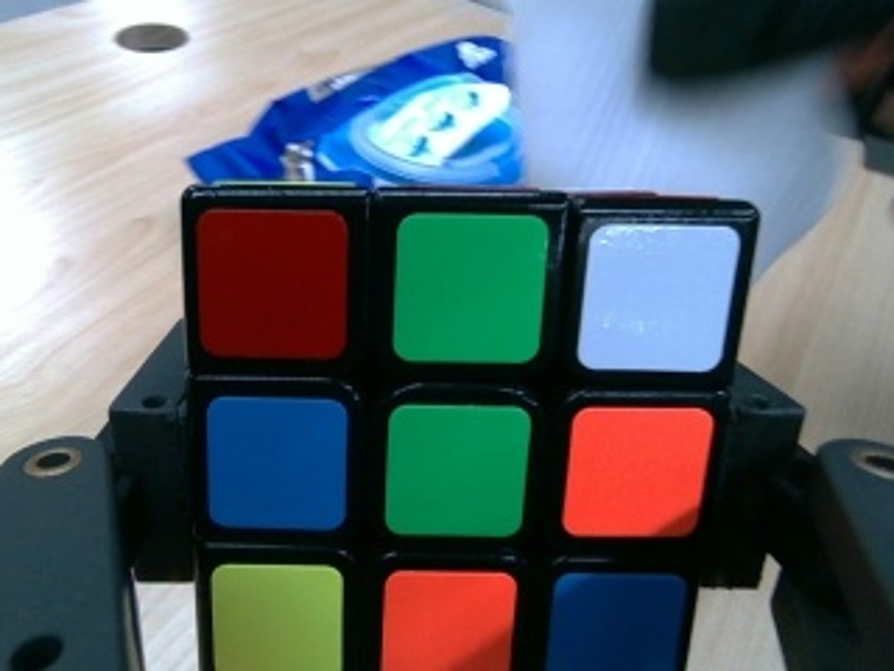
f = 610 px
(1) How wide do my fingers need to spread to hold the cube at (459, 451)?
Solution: My estimate is 1.6cm.
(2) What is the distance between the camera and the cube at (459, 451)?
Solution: 7.1cm.
